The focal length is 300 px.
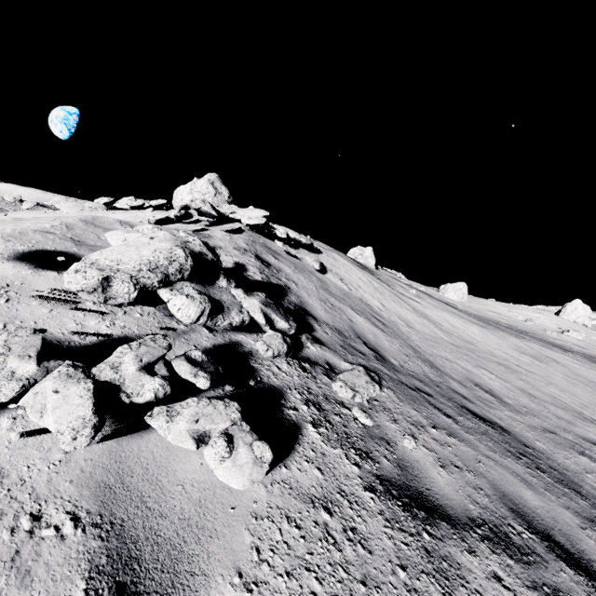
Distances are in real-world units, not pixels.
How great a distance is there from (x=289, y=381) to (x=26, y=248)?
413 centimetres

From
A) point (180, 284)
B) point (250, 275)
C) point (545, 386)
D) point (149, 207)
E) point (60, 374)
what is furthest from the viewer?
point (149, 207)

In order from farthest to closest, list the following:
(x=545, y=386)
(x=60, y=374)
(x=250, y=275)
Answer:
(x=545, y=386)
(x=250, y=275)
(x=60, y=374)

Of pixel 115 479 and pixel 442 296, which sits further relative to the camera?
pixel 442 296

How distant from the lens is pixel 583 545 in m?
3.32

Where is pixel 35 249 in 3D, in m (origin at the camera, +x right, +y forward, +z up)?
(-3.77, 4.29, 0.70)

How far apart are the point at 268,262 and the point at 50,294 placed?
5.44 metres

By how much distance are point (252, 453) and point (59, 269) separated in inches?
146

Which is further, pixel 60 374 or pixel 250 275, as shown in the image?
pixel 250 275

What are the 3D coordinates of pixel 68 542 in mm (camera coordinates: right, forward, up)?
(-1262, 1638, -1343)

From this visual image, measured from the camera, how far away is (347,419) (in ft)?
11.9

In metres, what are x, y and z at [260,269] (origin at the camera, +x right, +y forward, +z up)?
(-0.95, 7.51, 0.72)

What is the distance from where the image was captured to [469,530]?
2.85m

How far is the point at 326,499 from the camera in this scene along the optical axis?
251 cm

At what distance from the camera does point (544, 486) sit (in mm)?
4219

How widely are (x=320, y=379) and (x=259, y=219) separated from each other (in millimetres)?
8971

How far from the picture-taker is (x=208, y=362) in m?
3.09

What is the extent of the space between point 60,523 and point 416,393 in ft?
16.9

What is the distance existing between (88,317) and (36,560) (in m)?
2.41

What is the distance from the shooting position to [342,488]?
268 cm

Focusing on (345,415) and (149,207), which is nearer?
(345,415)

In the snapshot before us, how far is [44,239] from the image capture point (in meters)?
4.75

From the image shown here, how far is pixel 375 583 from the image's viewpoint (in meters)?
2.07
